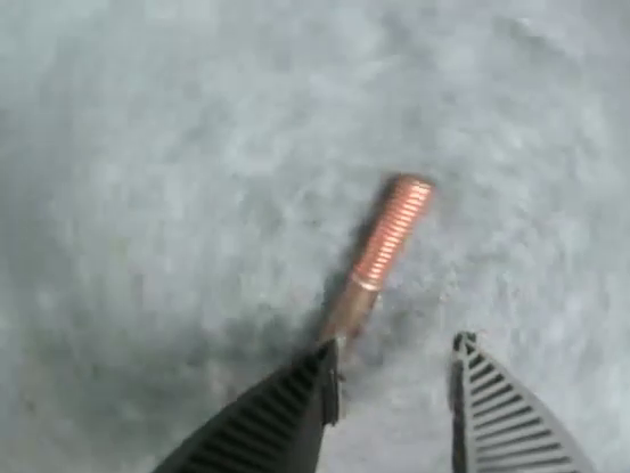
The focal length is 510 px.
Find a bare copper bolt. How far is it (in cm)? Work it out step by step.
Position in the image: (406, 204)
Edge pixels: (340, 336), (419, 178)
Size in pixels = sqrt((419 - 340)**2 + (336 - 178)**2) = 177 px
True size ~ 4.8 cm
Distance = focal length * true size / size in pixels = 510 * 4.8 / 177 = 13.8 cm
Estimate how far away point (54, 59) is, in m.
0.123
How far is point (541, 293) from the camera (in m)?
0.138
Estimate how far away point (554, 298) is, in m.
0.138
